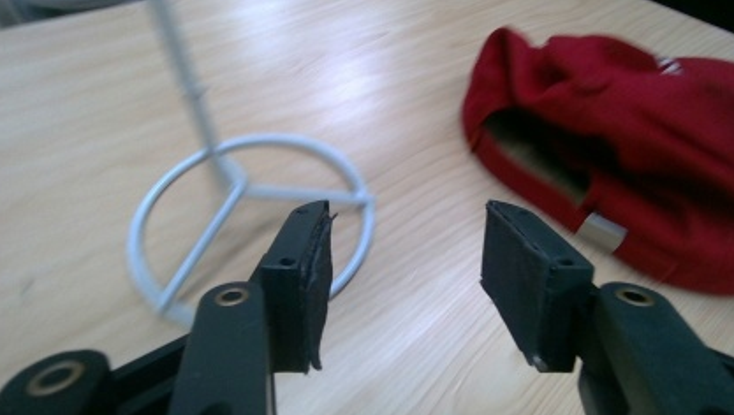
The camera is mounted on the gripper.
depth reading for the cap near 629,131 = 20.1 cm.
range to the spot at 48,215 = 22.2 cm.
the spot at 48,215 to the spot at 418,95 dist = 26.1 cm.
